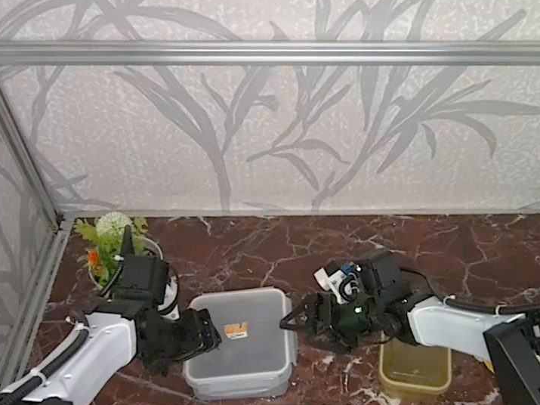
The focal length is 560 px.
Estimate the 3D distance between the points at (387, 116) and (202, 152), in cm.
38.0
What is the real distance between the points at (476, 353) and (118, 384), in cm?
62.3
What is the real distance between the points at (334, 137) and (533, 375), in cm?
68.9
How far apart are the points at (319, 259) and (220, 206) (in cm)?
27.3
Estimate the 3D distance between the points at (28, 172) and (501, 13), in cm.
94.4
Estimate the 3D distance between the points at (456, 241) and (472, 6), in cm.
46.8
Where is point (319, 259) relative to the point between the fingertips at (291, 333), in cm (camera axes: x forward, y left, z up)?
19.2, -5.7, 13.0
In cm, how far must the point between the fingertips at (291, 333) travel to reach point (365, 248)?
30.6
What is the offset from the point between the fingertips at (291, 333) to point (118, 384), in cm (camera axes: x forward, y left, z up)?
1.2, 30.5, -9.1
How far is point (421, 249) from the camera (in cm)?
117.0
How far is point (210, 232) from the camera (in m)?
1.21
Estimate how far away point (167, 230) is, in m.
1.21
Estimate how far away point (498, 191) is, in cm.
124.4
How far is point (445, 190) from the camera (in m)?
1.24
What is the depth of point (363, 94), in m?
1.05
